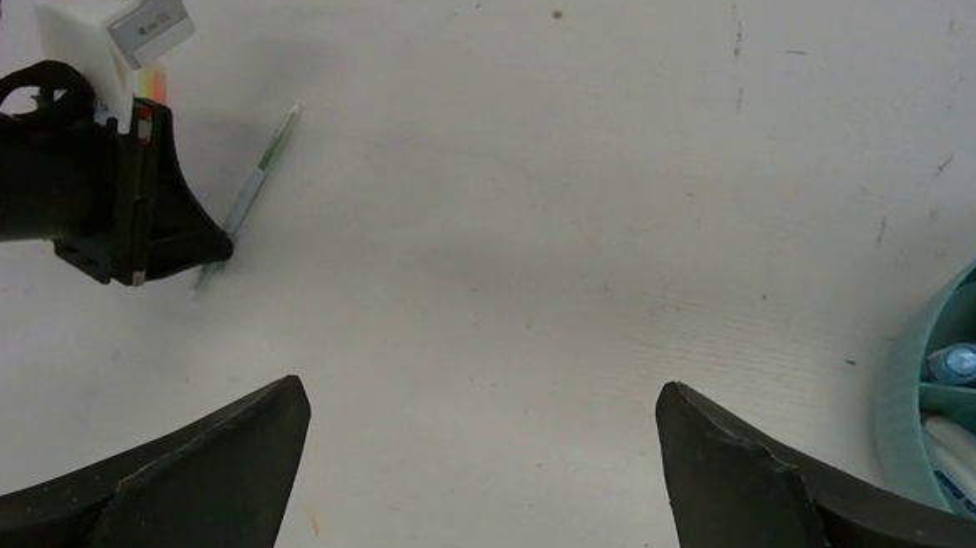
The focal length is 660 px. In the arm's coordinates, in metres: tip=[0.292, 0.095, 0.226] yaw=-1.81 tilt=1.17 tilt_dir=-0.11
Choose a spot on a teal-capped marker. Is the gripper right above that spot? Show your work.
Teal-capped marker: pixel (242, 206)
Where the gripper would land: (617, 453)
Gap right in the image ≈ -0.248 m
Gap up in the image ≈ 0.167 m
Image right, in the arm's axes = (cos(yaw), sin(yaw)) = (cos(-1.81), sin(-1.81)) = (-0.237, -0.972)
Image up, in the arm's axes = (-sin(yaw), cos(yaw)) = (0.972, -0.237)
Move = gap right × image right + gap up × image up = -0.248 × (-0.237, -0.972) + 0.167 × (0.972, -0.237) = (0.221, 0.201) m
Target = tip + move = (0.292, 0.095) + (0.221, 0.201) = (0.513, 0.296) m
Length of the move = √(0.221² + 0.201²) = 0.299 m
Lined up (within 0.02 m)? 0.299 ≥ 0.02, so no
